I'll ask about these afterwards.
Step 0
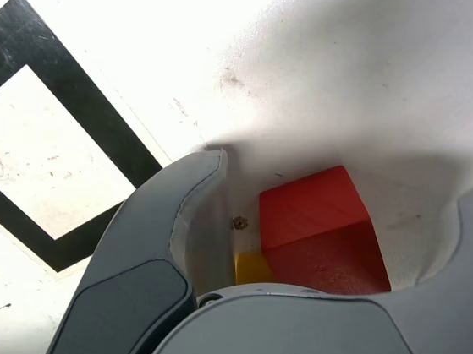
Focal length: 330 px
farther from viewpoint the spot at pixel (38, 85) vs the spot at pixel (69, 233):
The spot at pixel (69, 233).
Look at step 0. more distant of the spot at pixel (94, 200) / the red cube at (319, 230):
The spot at pixel (94, 200).
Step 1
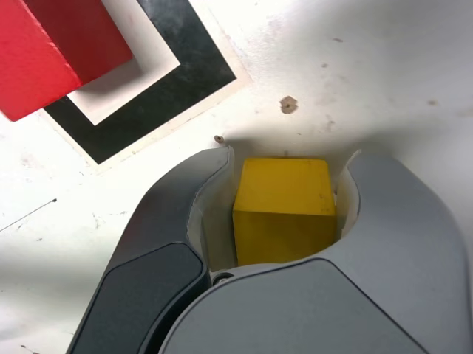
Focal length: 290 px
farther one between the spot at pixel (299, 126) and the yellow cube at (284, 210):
The spot at pixel (299, 126).
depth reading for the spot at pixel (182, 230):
79 millimeters.
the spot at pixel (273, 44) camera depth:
119 millimeters.
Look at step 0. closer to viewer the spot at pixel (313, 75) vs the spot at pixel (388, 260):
The spot at pixel (313, 75).
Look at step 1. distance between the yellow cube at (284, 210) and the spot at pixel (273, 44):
68 millimeters.
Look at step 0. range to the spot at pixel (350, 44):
123 millimeters.
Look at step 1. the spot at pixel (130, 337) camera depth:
57 millimeters.
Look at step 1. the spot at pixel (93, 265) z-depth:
231 millimeters.
